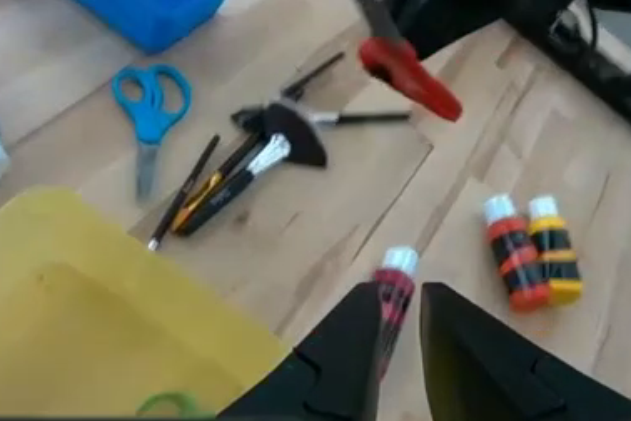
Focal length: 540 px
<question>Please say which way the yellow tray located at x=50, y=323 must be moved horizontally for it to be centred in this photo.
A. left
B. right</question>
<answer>B. right</answer>
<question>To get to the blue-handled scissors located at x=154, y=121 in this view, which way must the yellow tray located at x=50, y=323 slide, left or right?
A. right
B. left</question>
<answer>A. right</answer>
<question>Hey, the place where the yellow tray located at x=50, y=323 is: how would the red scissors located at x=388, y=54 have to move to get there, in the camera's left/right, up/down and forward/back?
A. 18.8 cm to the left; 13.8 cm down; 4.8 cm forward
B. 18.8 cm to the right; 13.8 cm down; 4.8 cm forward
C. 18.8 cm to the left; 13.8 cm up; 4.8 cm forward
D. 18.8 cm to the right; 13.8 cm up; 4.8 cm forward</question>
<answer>A. 18.8 cm to the left; 13.8 cm down; 4.8 cm forward</answer>
